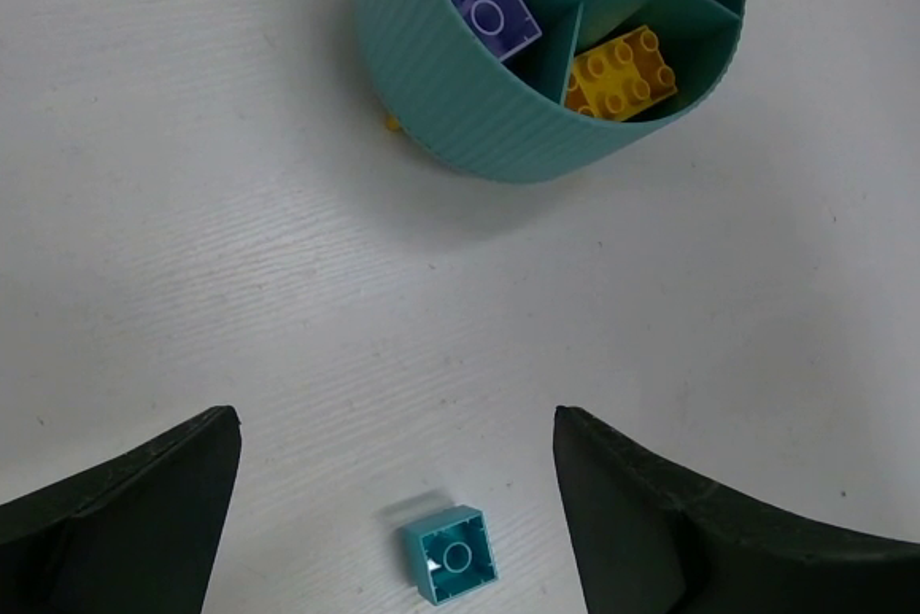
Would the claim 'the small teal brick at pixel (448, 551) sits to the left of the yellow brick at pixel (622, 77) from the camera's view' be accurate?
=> Yes
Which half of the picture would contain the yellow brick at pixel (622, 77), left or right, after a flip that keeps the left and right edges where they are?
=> Right
